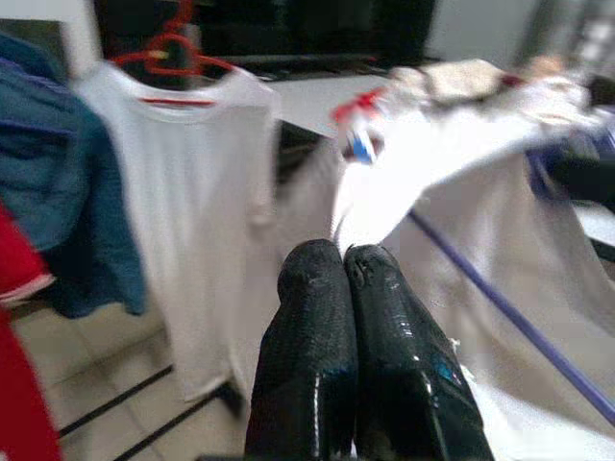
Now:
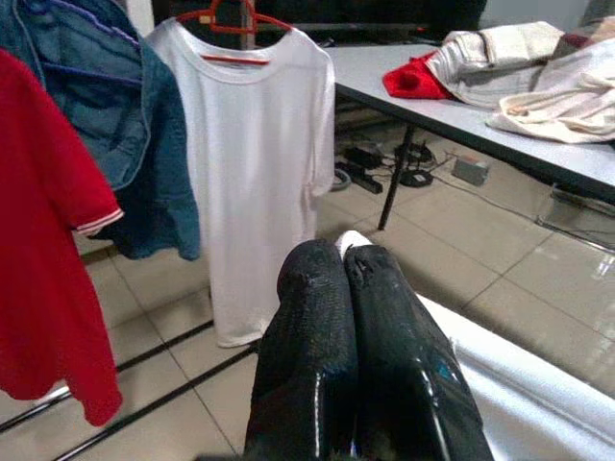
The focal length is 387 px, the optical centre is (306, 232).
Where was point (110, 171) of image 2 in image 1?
[38, 226]
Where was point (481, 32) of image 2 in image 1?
[425, 70]
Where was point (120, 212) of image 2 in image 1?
[50, 278]
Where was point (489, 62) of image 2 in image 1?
[433, 100]
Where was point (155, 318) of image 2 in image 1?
[107, 367]
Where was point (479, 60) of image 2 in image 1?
[423, 97]
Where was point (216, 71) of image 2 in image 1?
[157, 112]
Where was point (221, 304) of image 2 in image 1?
[177, 350]
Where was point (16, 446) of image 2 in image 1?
out of view
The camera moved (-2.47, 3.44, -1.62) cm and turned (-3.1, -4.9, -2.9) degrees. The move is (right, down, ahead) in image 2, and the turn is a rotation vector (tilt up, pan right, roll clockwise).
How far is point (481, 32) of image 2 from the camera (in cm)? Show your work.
Same point in image 1: (425, 70)
Lens distortion: small
With the camera's turn undone = (425, 70) rotated by (3.1, 4.9, 2.9) degrees = (475, 47)
Parallax in y = 47 − 32 = 15 px
Pixels from centre = 47 − 232 = -185 px
Depth = (focal length × move down − pixels from centre × move ahead) ÷ parallax = (387 × 3.44 − (-185) × (-1.62)) ÷ 15 = (1331.28 − 299.7) ÷ 15 = 1031.58 ÷ 15 = 68.8 cm
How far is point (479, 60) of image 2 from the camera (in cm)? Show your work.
Same point in image 1: (423, 97)
Lens distortion: small
With the camera's turn undone = (423, 97) rotated by (3.1, 4.9, 2.9) degrees = (471, 76)
Parallax in y = 76 − 60 = 16 px
Pixels from centre = 76 − 232 = -156 px
Depth = (focal length × move down − pixels from centre × move ahead) ÷ parallax = (387 × 3.44 − (-156) × (-1.62)) ÷ 16 = (1331.28 − 252.72) ÷ 16 = 1078.56 ÷ 16 = 67.4 cm
